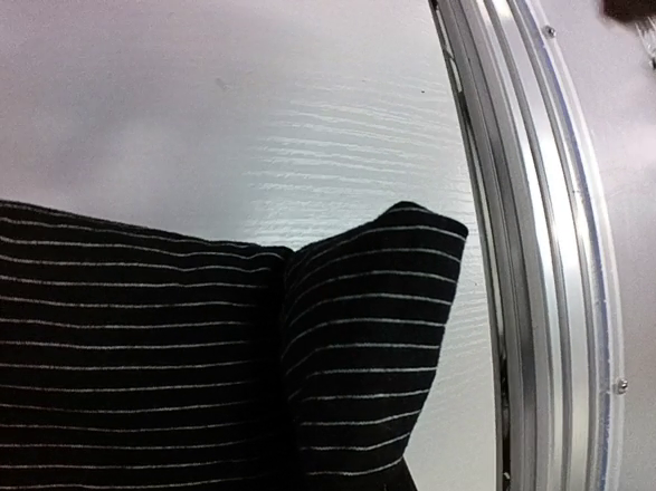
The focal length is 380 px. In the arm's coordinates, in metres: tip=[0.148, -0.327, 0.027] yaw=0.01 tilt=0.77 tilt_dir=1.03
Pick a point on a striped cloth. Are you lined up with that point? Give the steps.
Striped cloth: pixel (195, 385)
Where the gripper would land if lowered straight down: (345, 457)
Offset right in the picture ≈ -0.038 m
Offset up in the picture ≈ 0.019 m
Picture right, in the arm's axes = (cos(yaw), sin(yaw)) = (cos(0.01), sin(0.01)) = (1.000, 0.010)
Picture up, in the arm's axes = (-sin(yaw), cos(yaw)) = (-0.010, 1.000)
Move = offset right × picture right + offset up × picture up = -0.038 × (1.000, 0.010) + 0.019 × (-0.010, 1.000) = (-0.038, 0.019) m
New position = tip + move = (0.148, -0.327) + (-0.038, 0.019) = (0.110, -0.308) m
Distance to move = √((-0.038)² + 0.019²) = 0.042 m
Lined up (within 0.02 m)? 0.042 ≥ 0.02, so no
